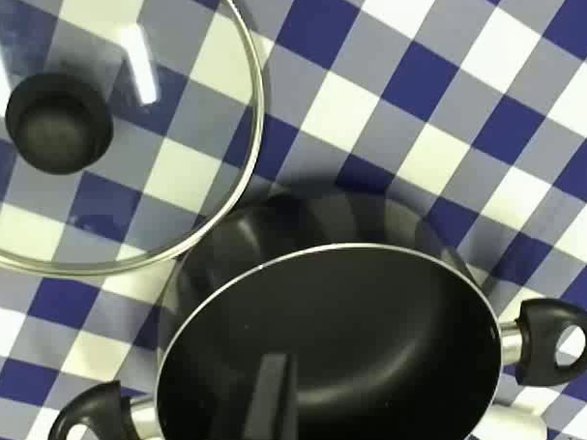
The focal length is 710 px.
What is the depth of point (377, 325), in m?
0.592
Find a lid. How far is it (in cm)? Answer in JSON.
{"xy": [49, 78], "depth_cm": 41.3}
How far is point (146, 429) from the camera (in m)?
0.506
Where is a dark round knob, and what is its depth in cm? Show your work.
Pixel: (58, 119)
Edges: (35, 75), (82, 168)
Apparent span = √((82 - 35)² + (168 - 75)²) = 104 px
True span ≈ 5.9 cm
Depth = focal length × true span / apparent span = 710 × 5.9 / 104 = 40.3 cm
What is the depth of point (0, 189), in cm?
46.8
